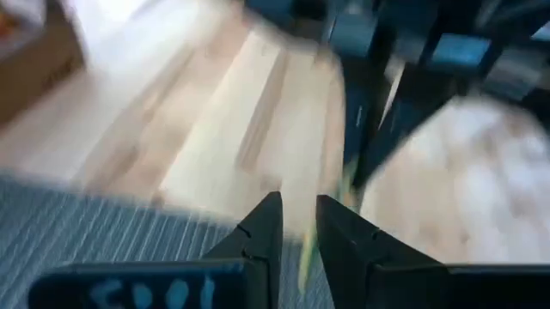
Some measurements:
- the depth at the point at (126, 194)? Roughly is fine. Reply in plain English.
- 20 centimeters or so.
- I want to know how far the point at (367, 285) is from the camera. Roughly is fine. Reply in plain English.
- It's about 6 centimeters away.
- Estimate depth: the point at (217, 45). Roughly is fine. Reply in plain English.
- Looks like 33 centimeters.
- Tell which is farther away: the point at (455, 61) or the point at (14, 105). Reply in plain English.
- That would be the point at (14, 105).
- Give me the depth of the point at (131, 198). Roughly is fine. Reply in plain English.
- Maybe 20 centimeters.
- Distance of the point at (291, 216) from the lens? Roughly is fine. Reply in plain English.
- I'd say 22 centimeters.
